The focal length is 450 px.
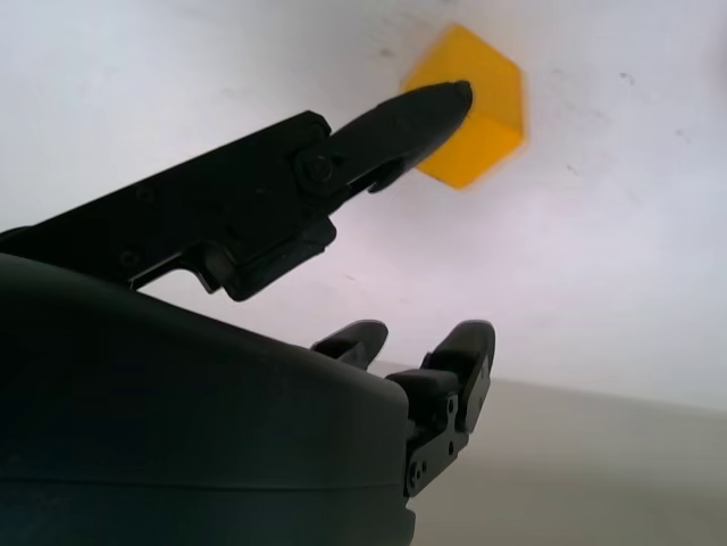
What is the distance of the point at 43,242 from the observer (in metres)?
0.07

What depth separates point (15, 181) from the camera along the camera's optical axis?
0.40m

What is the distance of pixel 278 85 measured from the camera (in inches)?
10.23

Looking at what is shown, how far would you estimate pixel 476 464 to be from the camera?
0.85 meters

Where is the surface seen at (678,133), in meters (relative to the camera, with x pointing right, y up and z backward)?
(0.170, 0.078, -0.246)

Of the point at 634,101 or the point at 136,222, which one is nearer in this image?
the point at 136,222

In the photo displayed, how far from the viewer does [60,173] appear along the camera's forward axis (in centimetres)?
37.8

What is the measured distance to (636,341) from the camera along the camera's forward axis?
0.50 meters

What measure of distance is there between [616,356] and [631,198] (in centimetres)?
32.0

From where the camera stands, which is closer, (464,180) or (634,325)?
(464,180)

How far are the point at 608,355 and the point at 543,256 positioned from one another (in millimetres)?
256

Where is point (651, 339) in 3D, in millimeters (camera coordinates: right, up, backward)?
(307, -72, -489)

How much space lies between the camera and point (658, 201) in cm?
29.7

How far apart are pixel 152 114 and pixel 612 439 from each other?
2.957ft

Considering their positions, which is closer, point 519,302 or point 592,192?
point 592,192

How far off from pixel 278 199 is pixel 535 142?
22.5 centimetres

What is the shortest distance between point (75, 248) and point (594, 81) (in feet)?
0.80

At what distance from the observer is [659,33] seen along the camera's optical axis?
20.0 centimetres

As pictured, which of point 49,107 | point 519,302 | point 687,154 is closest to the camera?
point 687,154

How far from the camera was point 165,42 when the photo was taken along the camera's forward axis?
247 millimetres

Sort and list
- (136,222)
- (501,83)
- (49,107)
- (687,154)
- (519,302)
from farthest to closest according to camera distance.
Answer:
(519,302), (49,107), (687,154), (501,83), (136,222)

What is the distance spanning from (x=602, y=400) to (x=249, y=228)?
828mm

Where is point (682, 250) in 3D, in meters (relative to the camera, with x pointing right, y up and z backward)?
(0.238, 0.018, -0.341)
